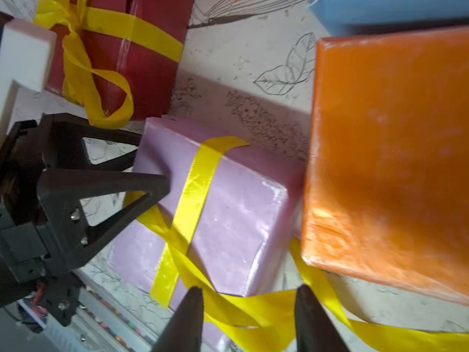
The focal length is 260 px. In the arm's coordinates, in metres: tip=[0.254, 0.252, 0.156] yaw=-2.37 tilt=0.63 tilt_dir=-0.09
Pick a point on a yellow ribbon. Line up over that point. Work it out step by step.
Yellow ribbon: pixel (117, 24)
Where the gripper would land: (299, 242)
Offset right in the picture ≈ -0.161 m
Offset up in the picture ≈ 0.155 m
Picture right, in the arm's axes = (cos(yaw), sin(yaw)) = (cos(-2.37), sin(-2.37)) = (-0.717, -0.697)
Picture up, in the arm's axes = (-sin(yaw), cos(yaw)) = (0.697, -0.717)
Move = offset right × picture right + offset up × picture up = -0.161 × (-0.717, -0.697) + 0.155 × (0.697, -0.717) = (0.223, 0.001) m
Target = tip + move = (0.254, 0.252) + (0.223, 0.001) = (0.477, 0.253) m
Distance to move = √(0.223² + 0.001²) = 0.223 m
Already lined up (within 0.02 m)? 0.223 ≥ 0.02, so no
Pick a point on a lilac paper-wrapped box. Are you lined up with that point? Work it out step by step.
Lilac paper-wrapped box: pixel (240, 244)
Where the gripper would land: (299, 242)
Offset right in the picture ≈ -0.040 m
Offset up in the picture ≈ -0.007 m
Picture right, in the arm's axes = (cos(yaw), sin(yaw)) = (cos(-2.37), sin(-2.37)) = (-0.717, -0.697)
Picture up, in the arm's axes = (-sin(yaw), cos(yaw)) = (0.697, -0.717)
Move = offset right × picture right + offset up × picture up = -0.040 × (-0.717, -0.697) + (-0.007) × (0.697, -0.717) = (0.024, 0.033) m
Target = tip + move = (0.254, 0.252) + (0.024, 0.033) = (0.278, 0.285) m
Distance to move = √(0.024² + 0.033²) = 0.041 m
Lined up (within 0.02 m)? 0.041 ≥ 0.02, so no
